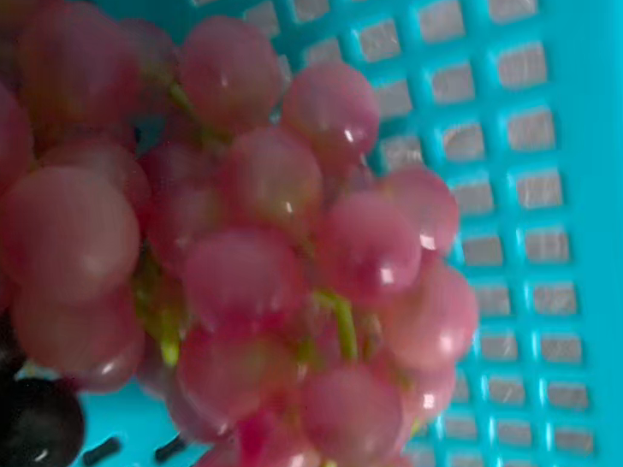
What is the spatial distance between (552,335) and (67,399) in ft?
0.309

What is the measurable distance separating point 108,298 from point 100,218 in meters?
0.012

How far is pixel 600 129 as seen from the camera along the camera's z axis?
0.317 ft

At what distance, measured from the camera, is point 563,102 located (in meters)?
0.099

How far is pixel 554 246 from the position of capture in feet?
0.351

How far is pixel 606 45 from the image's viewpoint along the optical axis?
0.093 meters

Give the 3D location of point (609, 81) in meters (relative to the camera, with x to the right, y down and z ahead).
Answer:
(0.049, -0.023, 0.094)

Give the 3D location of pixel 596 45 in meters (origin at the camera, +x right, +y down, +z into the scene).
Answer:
(0.047, -0.028, 0.094)

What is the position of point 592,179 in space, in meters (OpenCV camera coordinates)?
(0.050, -0.009, 0.099)

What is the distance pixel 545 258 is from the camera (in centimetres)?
10.9

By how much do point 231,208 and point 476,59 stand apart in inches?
2.01

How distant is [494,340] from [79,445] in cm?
8.6

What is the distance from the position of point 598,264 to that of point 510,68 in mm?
37

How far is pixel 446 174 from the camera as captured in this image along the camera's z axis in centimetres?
11.6

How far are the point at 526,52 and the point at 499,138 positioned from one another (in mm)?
14

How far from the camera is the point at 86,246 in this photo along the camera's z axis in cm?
8.3

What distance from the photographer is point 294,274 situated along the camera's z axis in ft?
0.306

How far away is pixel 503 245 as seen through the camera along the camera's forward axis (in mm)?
113
